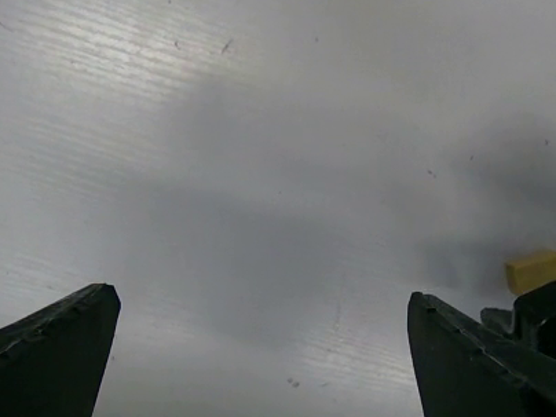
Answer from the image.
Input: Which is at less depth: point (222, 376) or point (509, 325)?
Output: Point (509, 325)
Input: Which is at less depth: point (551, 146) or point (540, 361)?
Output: Point (540, 361)
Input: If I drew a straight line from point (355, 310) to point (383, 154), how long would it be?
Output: 10.0 centimeters
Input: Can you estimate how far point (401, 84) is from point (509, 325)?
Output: 14.9 centimeters
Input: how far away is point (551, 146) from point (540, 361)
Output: 28.7 centimeters
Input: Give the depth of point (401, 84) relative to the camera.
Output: 32.1 centimeters
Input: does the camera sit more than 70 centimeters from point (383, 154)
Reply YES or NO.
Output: NO
